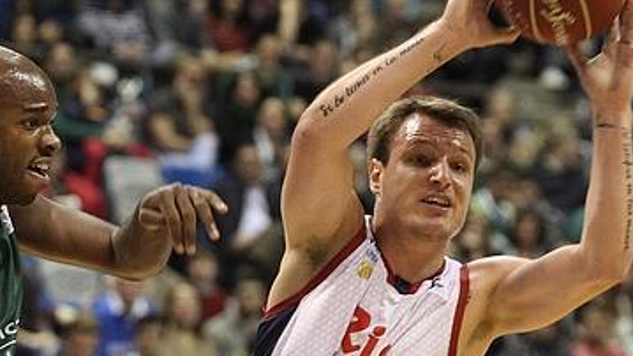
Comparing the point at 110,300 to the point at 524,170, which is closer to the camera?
the point at 110,300

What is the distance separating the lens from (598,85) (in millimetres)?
6140

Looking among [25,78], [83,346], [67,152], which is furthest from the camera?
[67,152]

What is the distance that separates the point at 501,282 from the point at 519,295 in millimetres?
66

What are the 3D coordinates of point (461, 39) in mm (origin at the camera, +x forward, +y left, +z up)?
(6008, -399, 382)

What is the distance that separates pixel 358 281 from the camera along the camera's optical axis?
6180 millimetres

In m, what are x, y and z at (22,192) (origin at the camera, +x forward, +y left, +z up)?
(5.48, 0.75, -0.04)

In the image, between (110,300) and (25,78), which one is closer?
(25,78)

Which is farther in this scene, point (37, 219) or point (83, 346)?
point (83, 346)

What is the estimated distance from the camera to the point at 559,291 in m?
6.34

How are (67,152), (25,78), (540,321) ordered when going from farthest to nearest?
1. (67,152)
2. (540,321)
3. (25,78)

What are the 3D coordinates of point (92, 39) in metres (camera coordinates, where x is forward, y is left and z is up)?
(16.33, 1.69, 1.05)

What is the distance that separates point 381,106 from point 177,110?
32.7 feet

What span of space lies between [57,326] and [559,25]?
763 cm

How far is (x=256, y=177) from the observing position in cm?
1503

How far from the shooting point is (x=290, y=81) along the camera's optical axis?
1654 centimetres

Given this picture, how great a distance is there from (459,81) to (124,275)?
12.4 m

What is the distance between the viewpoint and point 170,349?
44.1ft

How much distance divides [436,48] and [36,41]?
990cm

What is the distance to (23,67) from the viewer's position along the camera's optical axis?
545 centimetres

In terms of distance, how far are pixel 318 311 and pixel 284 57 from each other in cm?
1097

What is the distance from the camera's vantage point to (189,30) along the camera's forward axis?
55.5 ft

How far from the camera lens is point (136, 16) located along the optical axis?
1666 centimetres
